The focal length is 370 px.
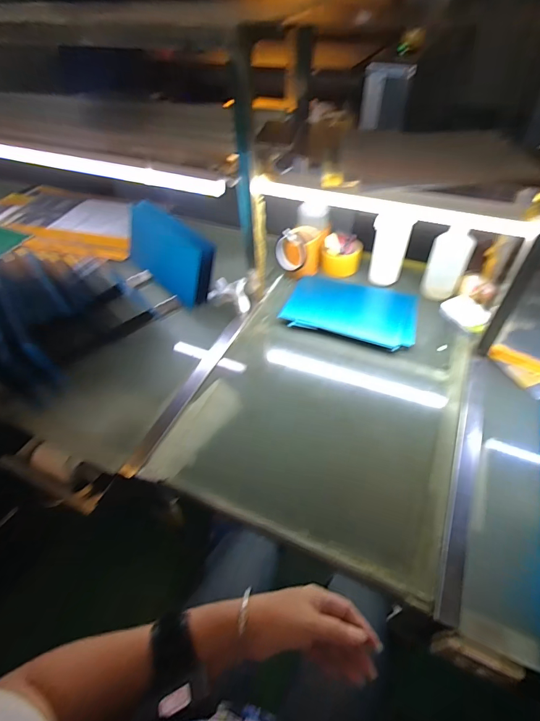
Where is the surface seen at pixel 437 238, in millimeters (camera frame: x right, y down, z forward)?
(361, -263, 793)

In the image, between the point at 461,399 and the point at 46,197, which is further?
the point at 46,197

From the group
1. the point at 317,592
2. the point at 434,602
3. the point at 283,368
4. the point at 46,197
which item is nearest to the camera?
the point at 317,592

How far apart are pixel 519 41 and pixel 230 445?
8.863 feet

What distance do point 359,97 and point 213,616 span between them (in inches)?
68.55

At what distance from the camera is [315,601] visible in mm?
390

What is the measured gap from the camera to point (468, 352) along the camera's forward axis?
0.751 m

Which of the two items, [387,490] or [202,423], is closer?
[387,490]

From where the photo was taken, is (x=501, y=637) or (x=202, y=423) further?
(x=202, y=423)

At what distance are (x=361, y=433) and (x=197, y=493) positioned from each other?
0.975ft

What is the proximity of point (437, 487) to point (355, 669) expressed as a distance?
0.946 feet

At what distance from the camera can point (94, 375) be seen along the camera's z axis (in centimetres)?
73.8

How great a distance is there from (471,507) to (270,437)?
0.332 meters

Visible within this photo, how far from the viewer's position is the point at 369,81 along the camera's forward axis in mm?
1352

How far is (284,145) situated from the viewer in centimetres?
73.2

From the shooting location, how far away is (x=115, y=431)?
0.725 meters

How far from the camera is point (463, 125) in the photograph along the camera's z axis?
2236 millimetres

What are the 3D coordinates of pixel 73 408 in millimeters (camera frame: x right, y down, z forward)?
(-382, 93, 715)

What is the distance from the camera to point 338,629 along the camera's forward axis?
374 millimetres

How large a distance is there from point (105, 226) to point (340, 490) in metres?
1.074

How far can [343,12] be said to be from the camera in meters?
1.694

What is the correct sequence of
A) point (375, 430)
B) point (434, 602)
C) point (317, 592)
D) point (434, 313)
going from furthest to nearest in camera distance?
point (434, 313) → point (375, 430) → point (434, 602) → point (317, 592)

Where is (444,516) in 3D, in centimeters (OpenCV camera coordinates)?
(25.8, 23.1, 54.3)
